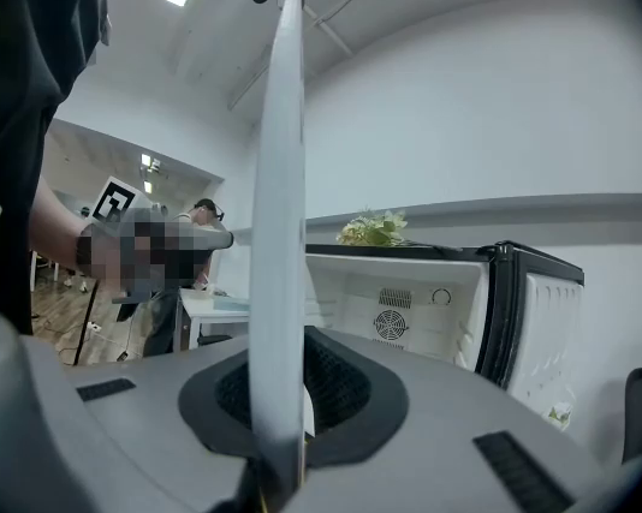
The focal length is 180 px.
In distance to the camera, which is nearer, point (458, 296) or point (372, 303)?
point (458, 296)

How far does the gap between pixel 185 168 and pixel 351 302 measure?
8.096 ft

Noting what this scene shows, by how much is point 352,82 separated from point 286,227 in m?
1.791

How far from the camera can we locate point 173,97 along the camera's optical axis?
4.407 ft

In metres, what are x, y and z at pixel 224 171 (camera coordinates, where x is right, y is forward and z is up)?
(-1.252, 2.014, 1.113)

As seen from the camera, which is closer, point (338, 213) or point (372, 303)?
point (372, 303)

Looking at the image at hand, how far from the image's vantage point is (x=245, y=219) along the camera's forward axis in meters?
1.844

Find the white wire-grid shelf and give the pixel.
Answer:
[278, 227]

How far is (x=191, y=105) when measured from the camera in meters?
1.542

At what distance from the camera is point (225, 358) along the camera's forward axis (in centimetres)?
7.0

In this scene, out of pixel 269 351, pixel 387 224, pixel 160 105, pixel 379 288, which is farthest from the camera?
pixel 160 105

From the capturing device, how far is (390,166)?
2.953 ft

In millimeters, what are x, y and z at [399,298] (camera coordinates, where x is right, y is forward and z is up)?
(224, 500, -120)

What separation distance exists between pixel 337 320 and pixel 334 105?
1.574 meters

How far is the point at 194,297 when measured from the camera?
1.401 meters

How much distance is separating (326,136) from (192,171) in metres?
1.791

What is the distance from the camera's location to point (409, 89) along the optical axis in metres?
0.838

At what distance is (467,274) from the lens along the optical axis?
0.292 meters
